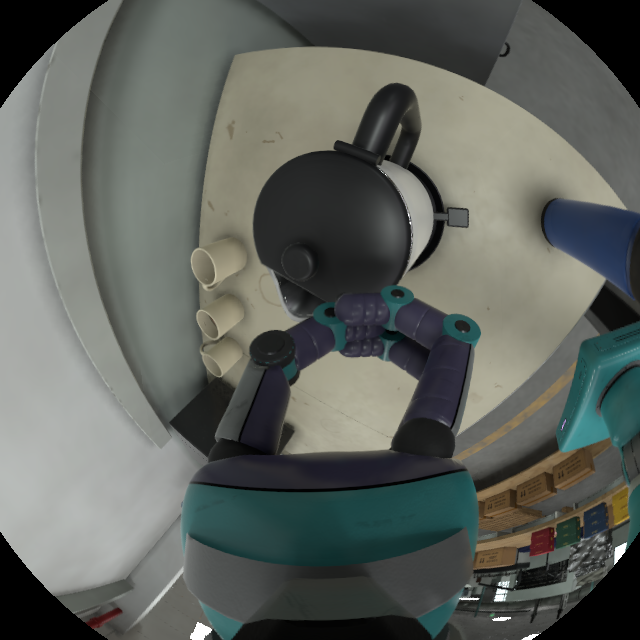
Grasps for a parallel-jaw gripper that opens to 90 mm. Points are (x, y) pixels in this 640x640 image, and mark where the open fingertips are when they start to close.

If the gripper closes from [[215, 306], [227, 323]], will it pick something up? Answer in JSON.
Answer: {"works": false, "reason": "too_narrow"}

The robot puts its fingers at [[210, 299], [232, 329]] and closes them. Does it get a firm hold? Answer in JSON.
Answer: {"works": true}

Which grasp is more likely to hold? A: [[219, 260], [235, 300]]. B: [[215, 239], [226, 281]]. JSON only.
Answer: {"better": "B", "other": "slips"}

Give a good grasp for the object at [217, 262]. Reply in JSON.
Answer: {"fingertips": [[214, 238], [229, 280]]}

